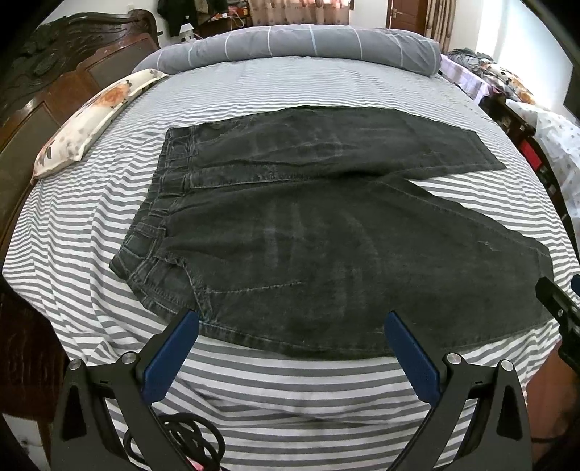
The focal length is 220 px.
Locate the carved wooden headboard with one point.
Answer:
[52,76]

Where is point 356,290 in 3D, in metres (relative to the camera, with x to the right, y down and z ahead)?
(0.067, 0.048, 0.222)

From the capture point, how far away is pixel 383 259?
23.6cm

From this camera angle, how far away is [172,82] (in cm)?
61.7

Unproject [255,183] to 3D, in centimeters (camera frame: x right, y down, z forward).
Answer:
(-4.8, -8.1, 28.5)

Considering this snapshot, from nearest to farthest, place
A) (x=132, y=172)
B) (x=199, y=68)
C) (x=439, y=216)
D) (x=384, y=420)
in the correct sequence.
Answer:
(x=384, y=420) < (x=439, y=216) < (x=132, y=172) < (x=199, y=68)

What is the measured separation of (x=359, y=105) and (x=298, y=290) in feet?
1.440

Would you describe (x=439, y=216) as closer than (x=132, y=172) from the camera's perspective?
Yes

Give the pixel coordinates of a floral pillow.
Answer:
(94, 120)

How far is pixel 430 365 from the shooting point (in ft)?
0.204

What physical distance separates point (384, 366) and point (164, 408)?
231 millimetres

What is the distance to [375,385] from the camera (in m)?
0.178

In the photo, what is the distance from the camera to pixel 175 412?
15.6 centimetres

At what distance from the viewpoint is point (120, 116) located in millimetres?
504

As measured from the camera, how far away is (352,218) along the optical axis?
262 mm

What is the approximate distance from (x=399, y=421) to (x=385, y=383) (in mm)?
50

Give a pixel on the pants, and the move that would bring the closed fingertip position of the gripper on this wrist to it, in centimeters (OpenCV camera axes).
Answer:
[326,236], offset (4.0, -4.5, 12.1)

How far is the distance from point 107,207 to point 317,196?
13.68 inches

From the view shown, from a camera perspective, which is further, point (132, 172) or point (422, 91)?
point (422, 91)

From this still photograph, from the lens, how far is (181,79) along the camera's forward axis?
24.36 inches
